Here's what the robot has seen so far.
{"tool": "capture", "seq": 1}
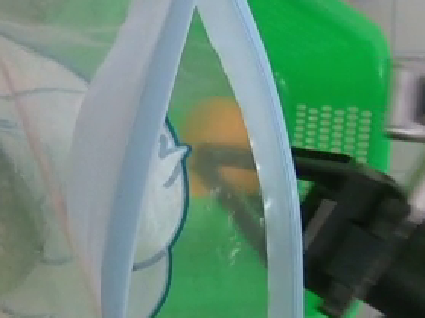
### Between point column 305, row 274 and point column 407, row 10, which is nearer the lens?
point column 305, row 274

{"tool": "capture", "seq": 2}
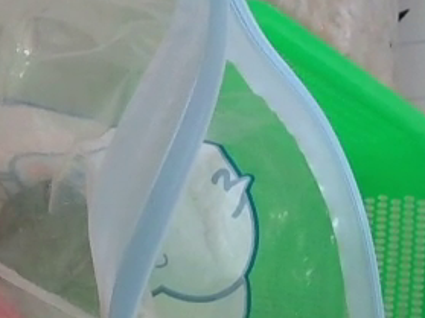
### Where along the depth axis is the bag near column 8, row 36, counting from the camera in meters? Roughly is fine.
0.33

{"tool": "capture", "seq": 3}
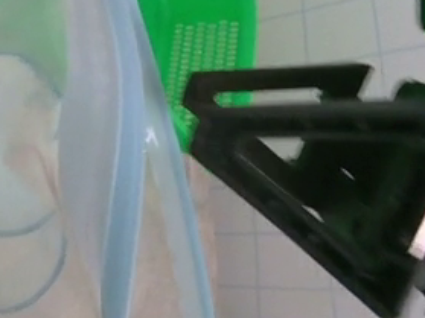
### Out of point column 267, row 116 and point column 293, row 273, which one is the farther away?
point column 293, row 273

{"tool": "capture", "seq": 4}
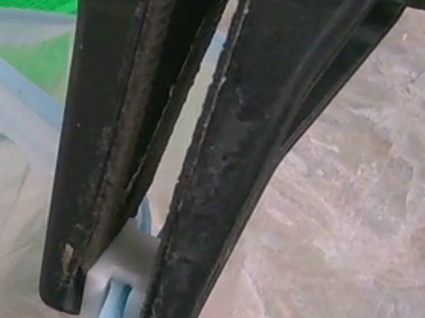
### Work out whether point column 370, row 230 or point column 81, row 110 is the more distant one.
point column 370, row 230

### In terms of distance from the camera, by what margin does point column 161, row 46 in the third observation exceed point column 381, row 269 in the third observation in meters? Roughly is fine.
0.47

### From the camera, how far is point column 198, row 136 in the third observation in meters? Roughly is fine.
0.18

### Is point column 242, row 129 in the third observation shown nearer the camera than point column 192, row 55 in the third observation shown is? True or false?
True.

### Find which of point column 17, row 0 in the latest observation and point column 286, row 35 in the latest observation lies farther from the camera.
point column 17, row 0 in the latest observation

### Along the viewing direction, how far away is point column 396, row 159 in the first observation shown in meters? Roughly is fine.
0.76

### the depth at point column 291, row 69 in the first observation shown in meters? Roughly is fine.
0.60

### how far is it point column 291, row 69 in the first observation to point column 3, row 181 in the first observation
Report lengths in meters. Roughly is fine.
0.36

